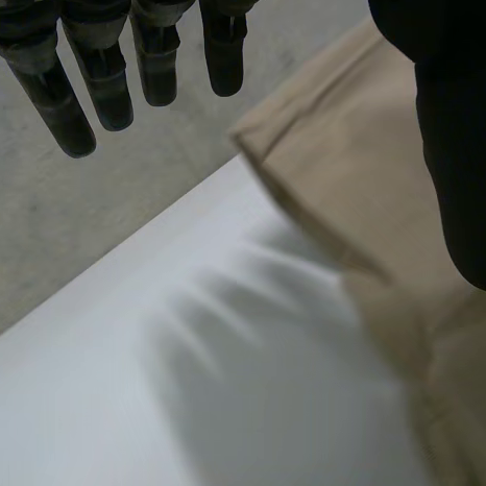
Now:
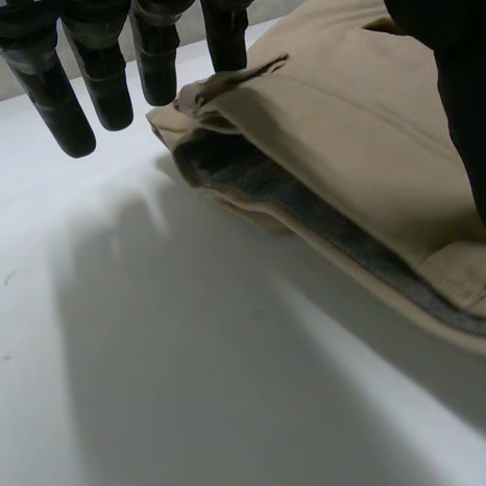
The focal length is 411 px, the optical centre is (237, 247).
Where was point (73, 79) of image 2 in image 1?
[170, 206]
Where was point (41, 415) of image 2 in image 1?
out of view
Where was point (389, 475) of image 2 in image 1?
out of view
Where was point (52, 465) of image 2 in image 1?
out of view
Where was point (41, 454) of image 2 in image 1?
out of view
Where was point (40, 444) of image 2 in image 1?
out of view
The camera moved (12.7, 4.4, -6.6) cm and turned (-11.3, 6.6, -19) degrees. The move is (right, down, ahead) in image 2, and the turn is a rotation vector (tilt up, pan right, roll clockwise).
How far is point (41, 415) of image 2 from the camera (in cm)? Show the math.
Match in image 1: out of view, so can't triangulate
Depth: about 23.3 cm
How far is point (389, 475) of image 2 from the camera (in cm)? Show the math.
Match in image 1: out of view, so can't triangulate
Depth: about 19.1 cm
